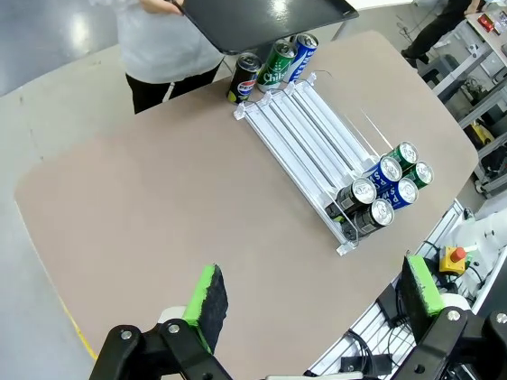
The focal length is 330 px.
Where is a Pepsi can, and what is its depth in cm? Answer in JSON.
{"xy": [401, 194], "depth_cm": 59.5}
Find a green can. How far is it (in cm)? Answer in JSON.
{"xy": [283, 52], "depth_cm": 65.2}
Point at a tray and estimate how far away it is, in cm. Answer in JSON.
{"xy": [247, 1], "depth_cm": 62.3}
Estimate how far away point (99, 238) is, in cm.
49.3
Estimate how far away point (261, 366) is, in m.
0.507
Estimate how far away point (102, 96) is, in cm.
150.5
